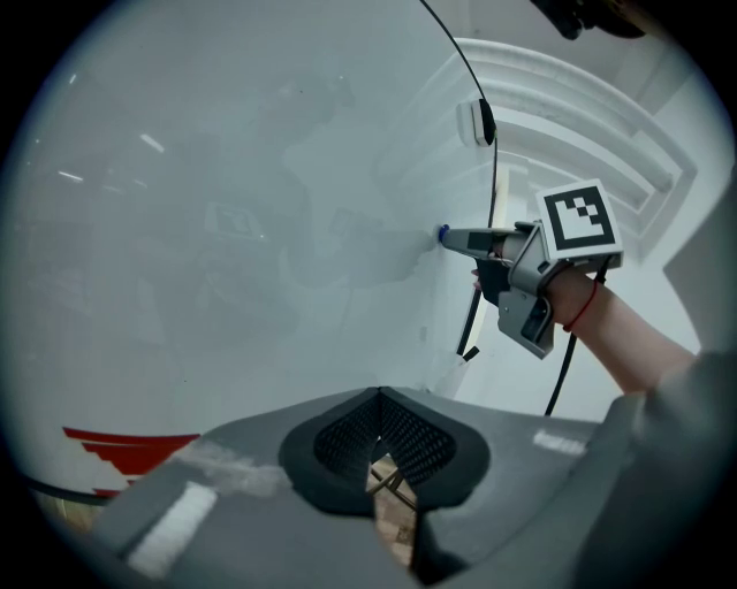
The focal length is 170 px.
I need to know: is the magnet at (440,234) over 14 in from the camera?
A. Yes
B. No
B
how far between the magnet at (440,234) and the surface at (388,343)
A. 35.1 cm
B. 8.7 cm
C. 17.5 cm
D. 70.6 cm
C
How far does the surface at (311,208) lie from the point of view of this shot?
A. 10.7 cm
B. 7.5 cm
A
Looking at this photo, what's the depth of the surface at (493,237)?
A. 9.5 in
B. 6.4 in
B
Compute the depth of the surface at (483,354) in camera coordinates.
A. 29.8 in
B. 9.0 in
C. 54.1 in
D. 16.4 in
A
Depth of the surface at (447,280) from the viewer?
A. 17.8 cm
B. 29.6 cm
B
